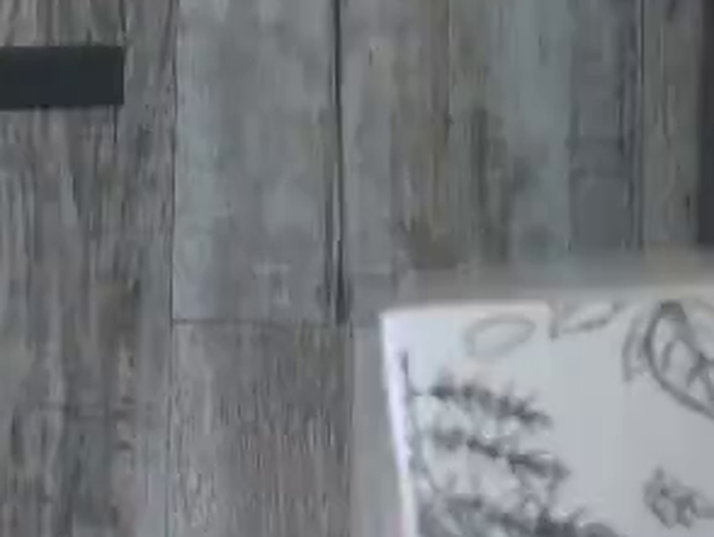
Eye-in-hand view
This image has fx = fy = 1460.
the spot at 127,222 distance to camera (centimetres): 42.7
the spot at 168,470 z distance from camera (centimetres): 42.6
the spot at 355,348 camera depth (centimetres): 41.9
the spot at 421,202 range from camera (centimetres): 41.7
